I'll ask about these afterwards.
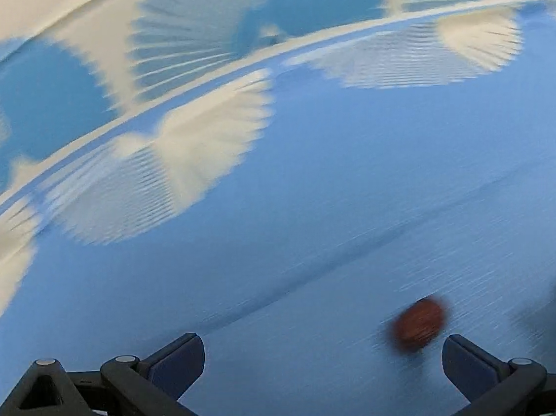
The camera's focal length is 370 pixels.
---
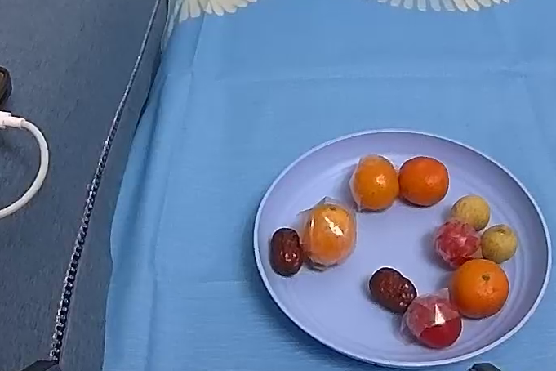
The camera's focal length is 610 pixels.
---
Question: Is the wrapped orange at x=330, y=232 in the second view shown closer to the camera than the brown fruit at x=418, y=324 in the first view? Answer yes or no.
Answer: No.

